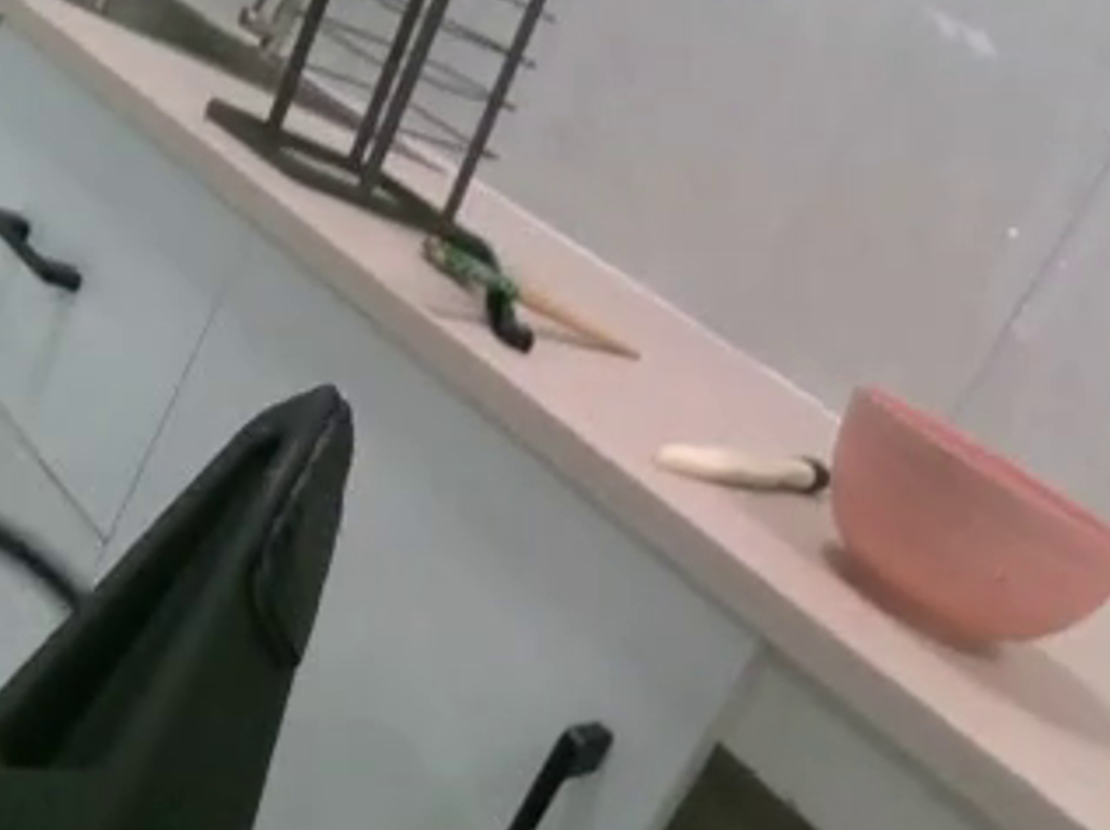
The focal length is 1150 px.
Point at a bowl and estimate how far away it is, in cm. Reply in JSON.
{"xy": [978, 523], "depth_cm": 44.8}
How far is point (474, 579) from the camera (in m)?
0.515
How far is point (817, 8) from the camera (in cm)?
114.8
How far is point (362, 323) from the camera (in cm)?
56.8
